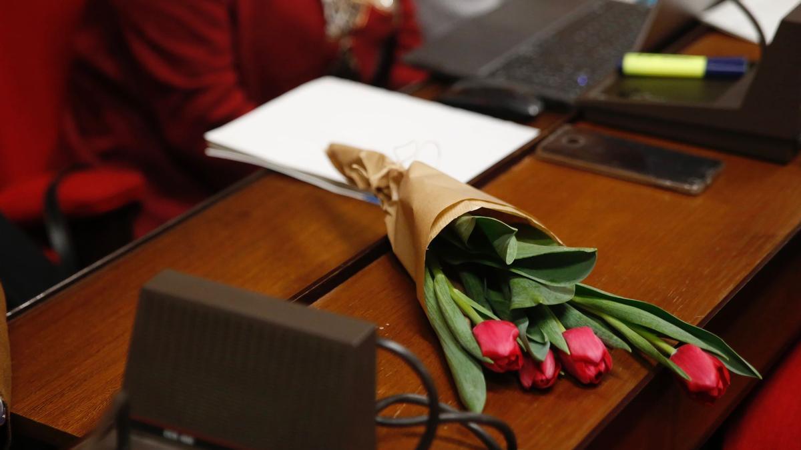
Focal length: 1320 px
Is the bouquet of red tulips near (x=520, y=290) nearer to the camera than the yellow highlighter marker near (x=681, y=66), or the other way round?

The bouquet of red tulips.

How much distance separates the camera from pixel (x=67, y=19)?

138.5 cm.

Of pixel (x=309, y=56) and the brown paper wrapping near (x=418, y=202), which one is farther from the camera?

Pixel (x=309, y=56).

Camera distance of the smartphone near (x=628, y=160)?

110.5 cm.

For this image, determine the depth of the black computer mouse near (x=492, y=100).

120.0 cm.

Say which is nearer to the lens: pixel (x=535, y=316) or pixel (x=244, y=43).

Pixel (x=535, y=316).

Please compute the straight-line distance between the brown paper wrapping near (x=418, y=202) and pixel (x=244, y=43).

66.7 cm.

